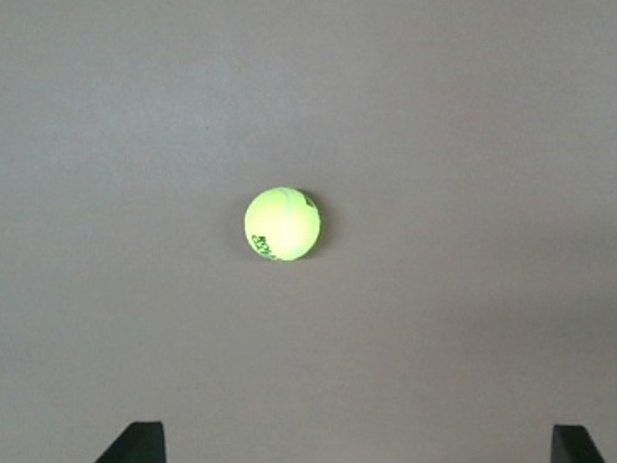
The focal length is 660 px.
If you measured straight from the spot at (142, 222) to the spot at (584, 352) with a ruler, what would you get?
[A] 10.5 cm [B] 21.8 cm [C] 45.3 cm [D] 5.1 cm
C
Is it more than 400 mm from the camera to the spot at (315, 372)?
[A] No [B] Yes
B
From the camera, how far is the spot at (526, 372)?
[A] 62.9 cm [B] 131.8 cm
A
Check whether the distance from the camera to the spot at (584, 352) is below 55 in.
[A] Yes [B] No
A
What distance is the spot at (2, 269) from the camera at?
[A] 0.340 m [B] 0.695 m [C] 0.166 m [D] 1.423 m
B
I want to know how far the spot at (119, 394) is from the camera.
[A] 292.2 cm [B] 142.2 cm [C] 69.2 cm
C
